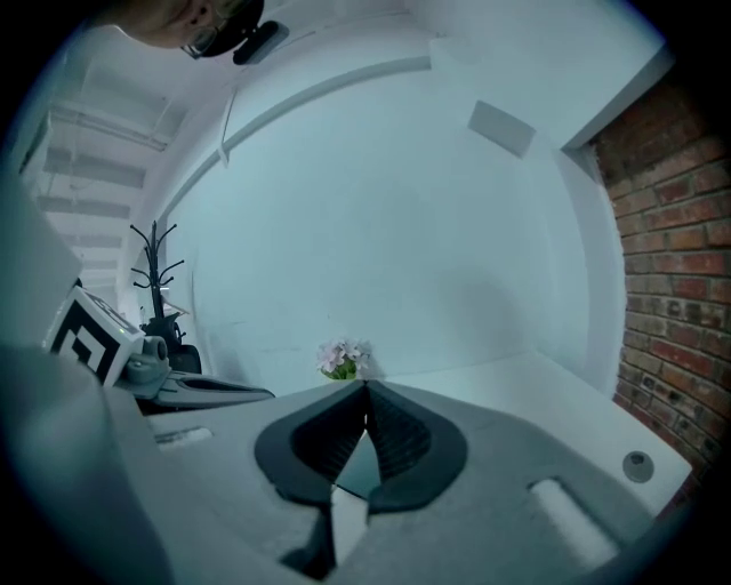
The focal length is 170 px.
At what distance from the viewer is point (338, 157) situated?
619 mm

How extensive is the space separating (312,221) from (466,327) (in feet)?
2.329

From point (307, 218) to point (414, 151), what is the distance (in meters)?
0.506

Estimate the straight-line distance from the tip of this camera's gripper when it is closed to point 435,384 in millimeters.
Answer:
511

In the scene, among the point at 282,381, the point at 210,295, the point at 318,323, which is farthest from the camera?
the point at 210,295

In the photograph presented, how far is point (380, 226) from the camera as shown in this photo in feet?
1.949

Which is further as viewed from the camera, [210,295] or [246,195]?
[210,295]

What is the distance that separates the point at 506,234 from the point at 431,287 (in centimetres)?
33.6

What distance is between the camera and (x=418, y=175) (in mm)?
551

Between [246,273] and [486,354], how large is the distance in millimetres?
1101

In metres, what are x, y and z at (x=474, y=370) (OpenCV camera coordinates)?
(0.367, 0.267, 0.500)

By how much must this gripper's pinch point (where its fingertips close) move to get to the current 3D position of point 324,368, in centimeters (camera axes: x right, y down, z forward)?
(-12.0, 18.0, 38.7)

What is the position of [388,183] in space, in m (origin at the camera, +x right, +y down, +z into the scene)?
(0.084, -0.408, 0.579)

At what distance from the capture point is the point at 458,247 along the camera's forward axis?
534 millimetres

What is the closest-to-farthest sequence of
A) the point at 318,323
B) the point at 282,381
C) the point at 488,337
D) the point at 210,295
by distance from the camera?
the point at 488,337
the point at 318,323
the point at 282,381
the point at 210,295

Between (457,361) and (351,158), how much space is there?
89.3 cm

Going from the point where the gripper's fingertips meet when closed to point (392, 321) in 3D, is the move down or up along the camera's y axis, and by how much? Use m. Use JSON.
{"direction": "down", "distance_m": 0.051}

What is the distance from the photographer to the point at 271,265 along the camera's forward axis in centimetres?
71.6

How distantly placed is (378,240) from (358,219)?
0.114m

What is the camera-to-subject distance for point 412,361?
585 mm

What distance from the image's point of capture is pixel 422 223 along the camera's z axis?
0.560 meters

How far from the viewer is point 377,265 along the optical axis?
60.3 centimetres

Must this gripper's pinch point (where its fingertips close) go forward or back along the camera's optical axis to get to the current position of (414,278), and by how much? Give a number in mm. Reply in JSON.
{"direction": "forward", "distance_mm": 468}

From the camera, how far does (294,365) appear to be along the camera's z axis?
0.712 meters

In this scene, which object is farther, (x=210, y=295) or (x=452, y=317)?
(x=210, y=295)

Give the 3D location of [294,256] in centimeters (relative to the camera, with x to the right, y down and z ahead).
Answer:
(-30.4, -15.0, 68.4)

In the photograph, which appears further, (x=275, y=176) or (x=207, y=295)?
(x=207, y=295)
